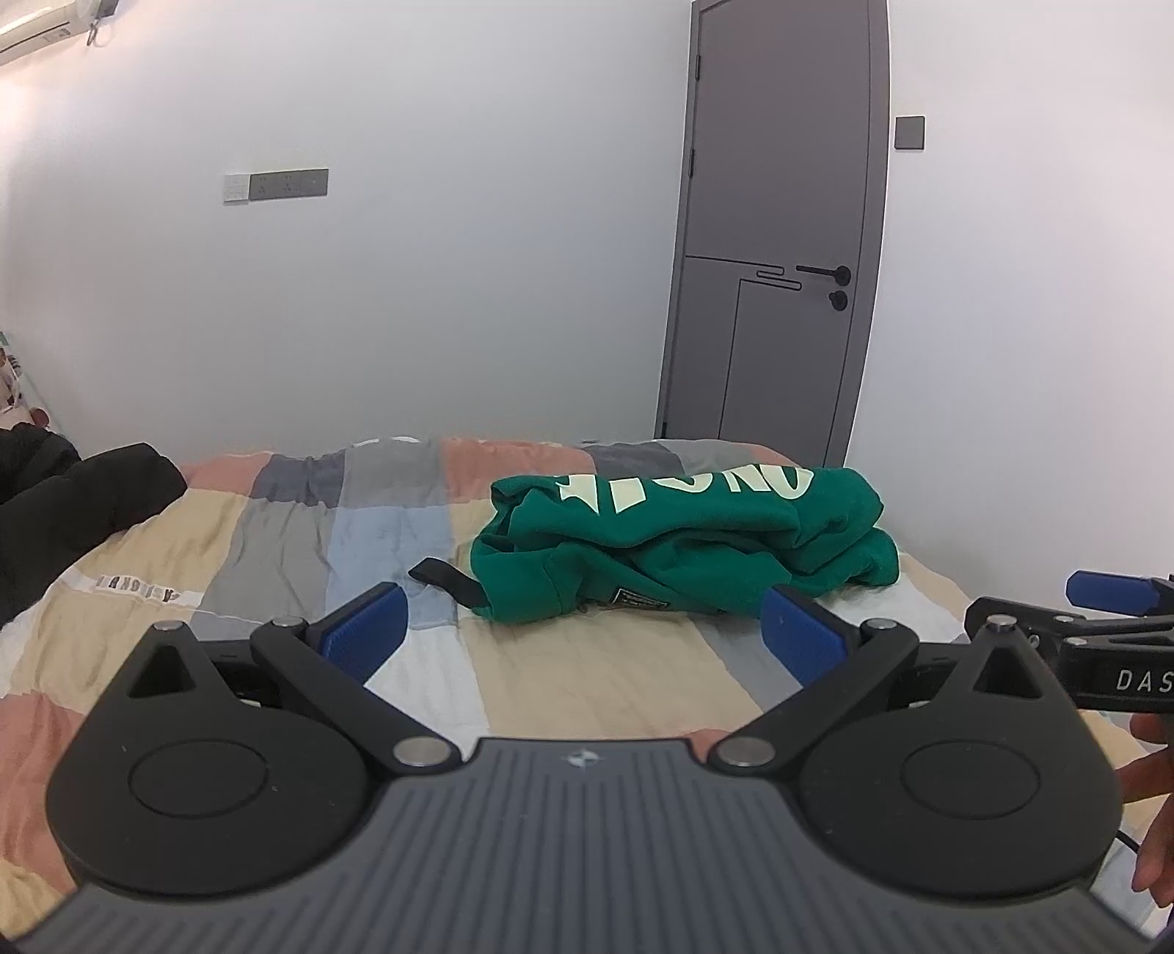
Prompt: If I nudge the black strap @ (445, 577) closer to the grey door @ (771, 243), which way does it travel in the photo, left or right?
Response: right

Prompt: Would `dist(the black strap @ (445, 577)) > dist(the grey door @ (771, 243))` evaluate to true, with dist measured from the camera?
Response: no

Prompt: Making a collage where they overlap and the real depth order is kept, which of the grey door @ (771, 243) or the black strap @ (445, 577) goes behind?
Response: the grey door

